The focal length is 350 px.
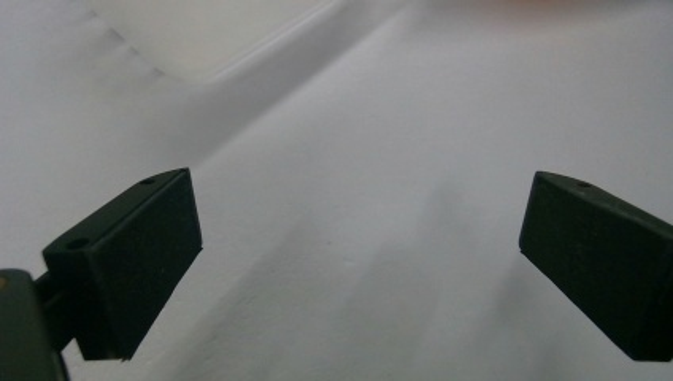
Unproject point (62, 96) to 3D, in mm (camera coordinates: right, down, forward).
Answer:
(-139, -48, 173)

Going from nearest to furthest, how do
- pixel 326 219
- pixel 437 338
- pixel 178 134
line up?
pixel 437 338
pixel 326 219
pixel 178 134

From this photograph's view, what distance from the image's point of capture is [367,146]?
15.2cm

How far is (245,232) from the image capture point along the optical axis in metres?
0.133

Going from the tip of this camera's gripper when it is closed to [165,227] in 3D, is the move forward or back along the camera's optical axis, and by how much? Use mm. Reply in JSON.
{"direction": "back", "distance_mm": 37}

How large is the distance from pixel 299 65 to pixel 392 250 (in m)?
0.108

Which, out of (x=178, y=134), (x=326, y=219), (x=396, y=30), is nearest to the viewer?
(x=326, y=219)

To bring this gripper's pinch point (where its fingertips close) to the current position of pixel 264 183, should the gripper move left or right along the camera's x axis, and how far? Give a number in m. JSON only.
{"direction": "left", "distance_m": 0.040}

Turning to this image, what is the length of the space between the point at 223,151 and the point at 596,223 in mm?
134

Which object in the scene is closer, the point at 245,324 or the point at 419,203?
the point at 245,324

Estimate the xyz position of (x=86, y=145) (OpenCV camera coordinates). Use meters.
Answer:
(-0.115, -0.021, 0.157)

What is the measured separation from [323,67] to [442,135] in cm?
7.1

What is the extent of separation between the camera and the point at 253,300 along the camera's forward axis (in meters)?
0.120

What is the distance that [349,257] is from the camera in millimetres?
127

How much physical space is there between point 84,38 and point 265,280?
0.598 feet

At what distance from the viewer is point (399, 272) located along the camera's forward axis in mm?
124

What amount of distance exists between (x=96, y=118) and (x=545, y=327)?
208mm

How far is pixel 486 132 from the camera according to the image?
15.4 cm

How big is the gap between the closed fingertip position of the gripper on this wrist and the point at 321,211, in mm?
30

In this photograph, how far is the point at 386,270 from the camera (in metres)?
0.124

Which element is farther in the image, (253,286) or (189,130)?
(189,130)

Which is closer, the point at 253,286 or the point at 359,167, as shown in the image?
the point at 253,286

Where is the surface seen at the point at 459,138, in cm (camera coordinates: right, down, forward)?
(5.4, -2.3, 15.3)

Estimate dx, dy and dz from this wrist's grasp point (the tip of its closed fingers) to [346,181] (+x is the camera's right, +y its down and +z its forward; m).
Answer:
(-0.006, -0.006, 0.031)

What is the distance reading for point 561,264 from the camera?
0.261 feet

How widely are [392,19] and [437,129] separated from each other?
0.269 feet

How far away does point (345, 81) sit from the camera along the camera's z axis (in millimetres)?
172
